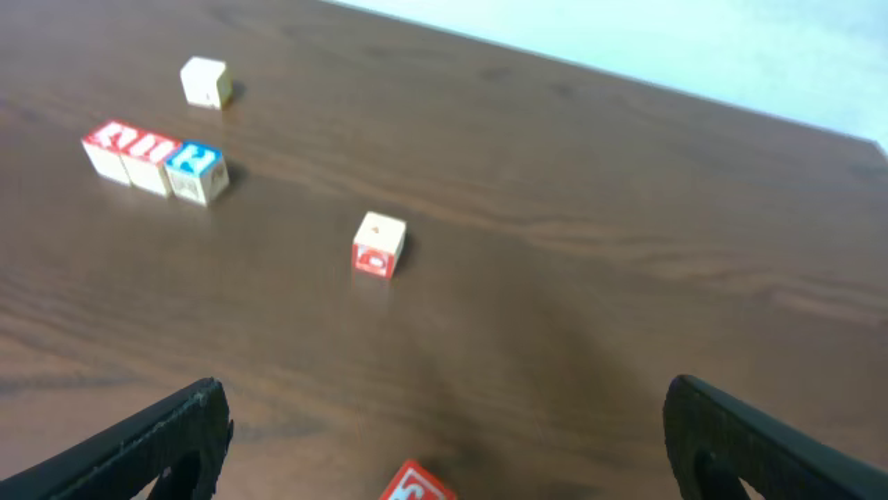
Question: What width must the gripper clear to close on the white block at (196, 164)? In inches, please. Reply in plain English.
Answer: The width of the white block at (196, 164) is 1.8 in.

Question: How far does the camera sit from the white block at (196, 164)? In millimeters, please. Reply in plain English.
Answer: The estimated depth of the white block at (196, 164) from the camera is 320 mm.

